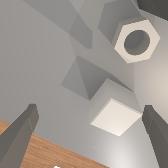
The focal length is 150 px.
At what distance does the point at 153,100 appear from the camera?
20.6 cm

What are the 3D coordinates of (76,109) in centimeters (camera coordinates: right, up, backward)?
(-1.1, -3.7, -22.1)

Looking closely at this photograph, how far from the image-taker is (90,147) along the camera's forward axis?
0.266 meters

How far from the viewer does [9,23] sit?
6.43 inches

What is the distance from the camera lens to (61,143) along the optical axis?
0.263m

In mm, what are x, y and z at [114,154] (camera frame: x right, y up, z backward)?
(57, -131, -275)

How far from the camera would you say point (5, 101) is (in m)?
0.218

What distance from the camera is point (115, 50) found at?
0.172 meters

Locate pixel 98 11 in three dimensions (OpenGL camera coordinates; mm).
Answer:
(15, 71, -153)

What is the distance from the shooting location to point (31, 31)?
0.546ft

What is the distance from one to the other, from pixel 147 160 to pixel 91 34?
0.258 m

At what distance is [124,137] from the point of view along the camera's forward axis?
249mm

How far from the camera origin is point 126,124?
17.2 cm
